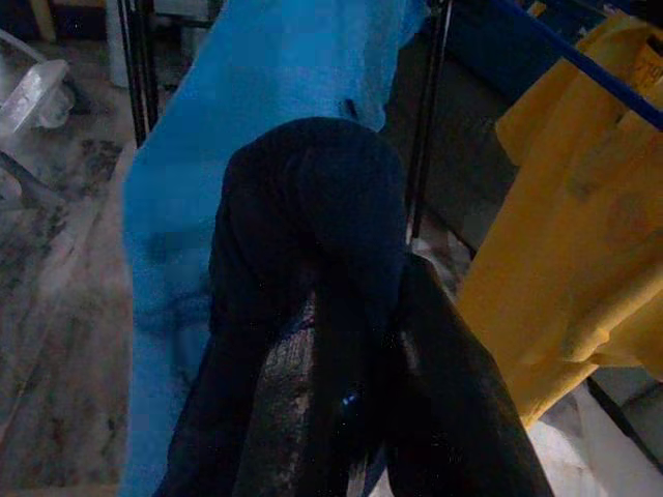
Operator: Along the viewing direction, how far away is pixel column 306, row 203?
(A) 7.6 cm
(B) 3.6 cm
(C) 1.7 cm
(D) 0.8 cm
Robot: (A) 7.6 cm
Operator: What's the depth to the dark navy cloth at column 312, row 197?
(A) 4.4 cm
(B) 7.5 cm
Robot: (B) 7.5 cm
Operator: How much extra distance from the camera does pixel column 65, row 69 have compared with pixel column 431, row 337?
(A) 89.0 cm
(B) 186.2 cm
(C) 128.7 cm
Robot: (A) 89.0 cm
Operator: Is the distance from the camera to pixel column 408, row 358 smaller than the distance from the camera to pixel column 241, row 314?
(A) No
(B) Yes
Robot: (B) Yes
Operator: Give me the depth of pixel column 18, row 389.
(A) 66.9 cm
(B) 109.9 cm
Robot: (A) 66.9 cm
